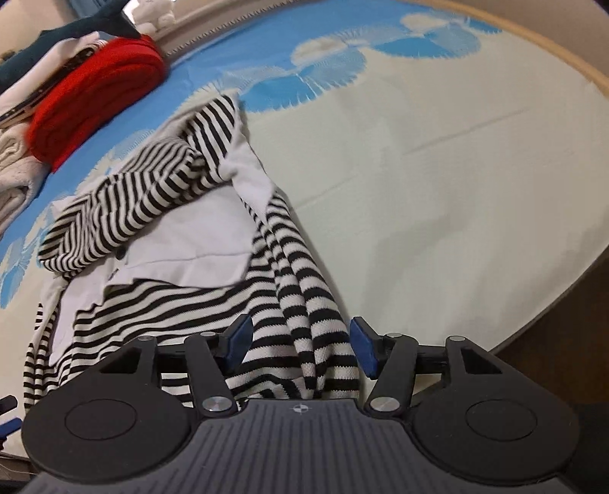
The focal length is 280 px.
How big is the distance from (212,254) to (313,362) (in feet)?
0.49

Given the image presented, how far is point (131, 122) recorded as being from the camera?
649 millimetres

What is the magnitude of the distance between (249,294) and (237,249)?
0.05 meters

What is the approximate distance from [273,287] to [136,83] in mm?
927

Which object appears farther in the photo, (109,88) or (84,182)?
(109,88)

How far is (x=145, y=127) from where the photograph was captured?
0.57 meters

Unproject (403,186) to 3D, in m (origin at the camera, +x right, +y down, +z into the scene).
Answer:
(0.100, -0.069, 0.264)

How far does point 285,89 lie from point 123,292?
1.349 ft

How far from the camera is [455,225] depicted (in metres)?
0.23

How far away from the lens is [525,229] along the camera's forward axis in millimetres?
201

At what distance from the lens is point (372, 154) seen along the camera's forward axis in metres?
0.30

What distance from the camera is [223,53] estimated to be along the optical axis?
70.7cm

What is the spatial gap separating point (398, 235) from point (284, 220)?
0.325 feet

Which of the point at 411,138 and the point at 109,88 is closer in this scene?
the point at 411,138

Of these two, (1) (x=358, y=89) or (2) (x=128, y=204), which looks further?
(1) (x=358, y=89)

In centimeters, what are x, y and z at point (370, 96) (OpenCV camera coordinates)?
(10.0, -23.2, 36.2)

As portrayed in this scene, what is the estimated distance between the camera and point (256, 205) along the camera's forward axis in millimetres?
267

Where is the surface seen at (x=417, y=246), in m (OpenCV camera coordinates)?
(0.097, -0.007, 0.227)

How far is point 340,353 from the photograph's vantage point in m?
0.17

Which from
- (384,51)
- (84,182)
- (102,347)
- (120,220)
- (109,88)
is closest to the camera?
(102,347)

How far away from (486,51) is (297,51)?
42.3cm

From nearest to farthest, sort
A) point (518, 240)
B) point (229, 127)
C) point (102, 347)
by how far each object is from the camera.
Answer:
point (518, 240) < point (102, 347) < point (229, 127)

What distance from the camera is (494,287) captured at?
18.9 cm
